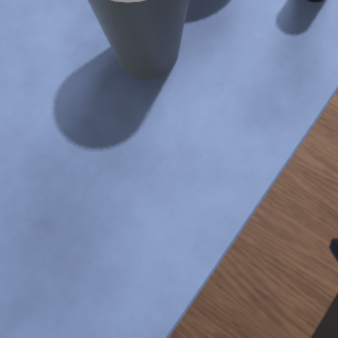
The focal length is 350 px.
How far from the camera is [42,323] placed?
269mm

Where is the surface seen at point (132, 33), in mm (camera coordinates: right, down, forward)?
(-26, -98, 251)

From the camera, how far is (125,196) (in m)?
0.296

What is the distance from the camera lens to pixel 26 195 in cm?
29.9

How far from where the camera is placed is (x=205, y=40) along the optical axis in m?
0.338

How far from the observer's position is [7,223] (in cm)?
29.2

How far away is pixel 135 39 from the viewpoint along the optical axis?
10.20 inches

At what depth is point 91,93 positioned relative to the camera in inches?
12.81

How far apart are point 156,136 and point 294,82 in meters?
0.134

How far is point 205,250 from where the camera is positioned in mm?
282

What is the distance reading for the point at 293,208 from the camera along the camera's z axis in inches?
37.48

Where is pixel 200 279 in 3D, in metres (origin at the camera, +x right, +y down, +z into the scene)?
(0.024, 0.086, 0.276)

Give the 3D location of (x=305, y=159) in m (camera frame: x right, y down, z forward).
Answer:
(0.377, -0.027, 0.990)
